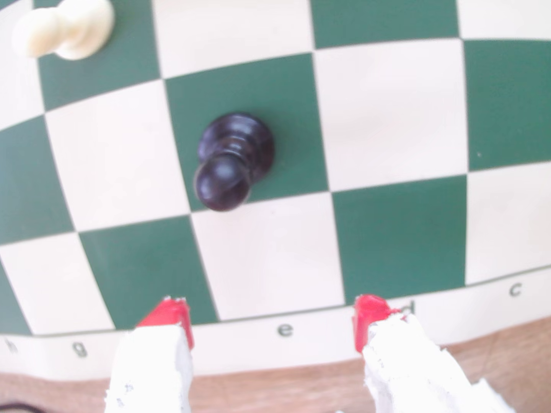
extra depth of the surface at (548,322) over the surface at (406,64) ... 1.3 inches.
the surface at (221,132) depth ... 4.3 inches.
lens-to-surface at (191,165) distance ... 4.6 inches.
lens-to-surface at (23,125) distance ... 4.5 inches.
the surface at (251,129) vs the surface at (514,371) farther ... The surface at (514,371).
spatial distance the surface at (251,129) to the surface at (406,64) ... 1.6 inches.
